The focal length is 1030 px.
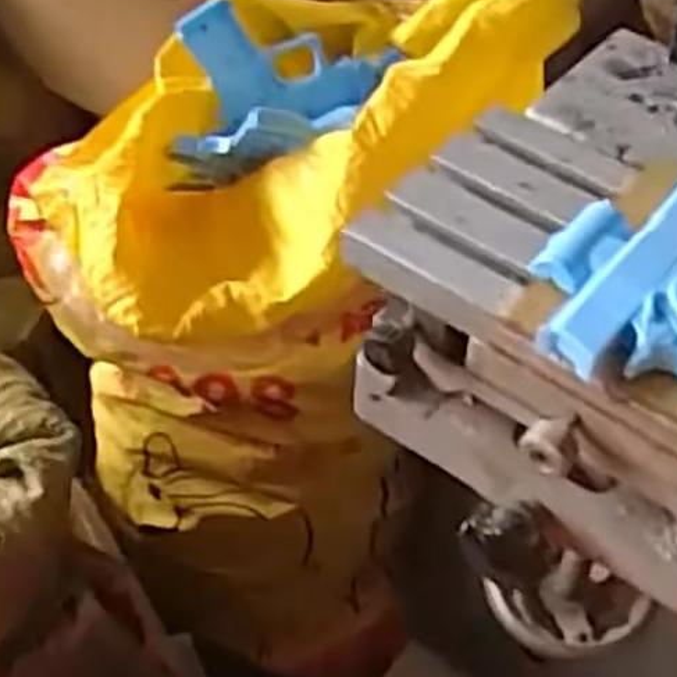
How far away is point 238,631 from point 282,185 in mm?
481

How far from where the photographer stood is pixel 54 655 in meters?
0.658

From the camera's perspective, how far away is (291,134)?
0.689 metres

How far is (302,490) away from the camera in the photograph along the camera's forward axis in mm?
897

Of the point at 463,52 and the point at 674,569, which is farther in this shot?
the point at 463,52

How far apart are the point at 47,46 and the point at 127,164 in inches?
24.44

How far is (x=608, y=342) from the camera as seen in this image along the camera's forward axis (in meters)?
0.360

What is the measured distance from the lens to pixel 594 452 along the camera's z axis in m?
0.408

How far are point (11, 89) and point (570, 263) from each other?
107.5cm

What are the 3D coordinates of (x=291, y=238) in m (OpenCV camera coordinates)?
(-0.029, -0.066, 0.696)

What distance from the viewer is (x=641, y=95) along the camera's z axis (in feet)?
1.994

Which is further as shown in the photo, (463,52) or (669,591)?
(463,52)

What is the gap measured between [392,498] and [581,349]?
601 mm

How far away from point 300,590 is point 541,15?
0.571 meters

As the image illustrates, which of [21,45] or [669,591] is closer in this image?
[669,591]

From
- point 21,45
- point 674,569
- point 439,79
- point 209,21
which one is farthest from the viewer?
point 21,45

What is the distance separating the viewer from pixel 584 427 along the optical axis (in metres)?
0.403

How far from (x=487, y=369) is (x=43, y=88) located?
3.315 ft

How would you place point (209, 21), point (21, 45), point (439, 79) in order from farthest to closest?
point (21, 45) → point (209, 21) → point (439, 79)

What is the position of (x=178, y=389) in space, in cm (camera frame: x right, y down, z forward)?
(-12.6, 4.2, 84.9)

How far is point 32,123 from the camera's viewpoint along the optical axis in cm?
134.3

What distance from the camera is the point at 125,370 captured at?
86.5 cm

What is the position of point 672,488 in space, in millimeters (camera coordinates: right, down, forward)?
(132, 59, 395)
